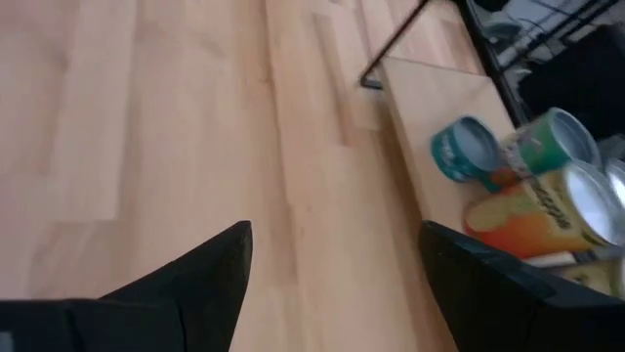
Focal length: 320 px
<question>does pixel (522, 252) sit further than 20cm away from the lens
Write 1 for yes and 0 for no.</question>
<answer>1</answer>
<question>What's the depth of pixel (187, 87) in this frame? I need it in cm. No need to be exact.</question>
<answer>roughly 31cm</answer>
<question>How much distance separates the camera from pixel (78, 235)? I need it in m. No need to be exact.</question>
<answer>roughly 0.23m</answer>
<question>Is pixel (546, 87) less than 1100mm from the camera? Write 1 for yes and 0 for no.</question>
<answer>0</answer>
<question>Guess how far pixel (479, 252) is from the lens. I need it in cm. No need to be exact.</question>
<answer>roughly 8cm</answer>
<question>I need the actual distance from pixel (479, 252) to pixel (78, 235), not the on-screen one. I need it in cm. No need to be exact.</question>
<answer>roughly 26cm</answer>
